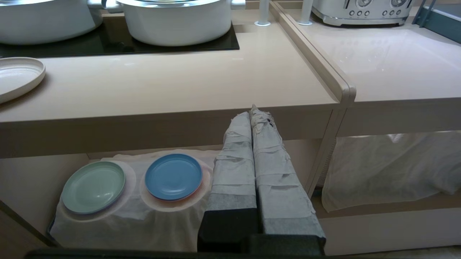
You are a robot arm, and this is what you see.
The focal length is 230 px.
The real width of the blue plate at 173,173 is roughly 0.191 m.
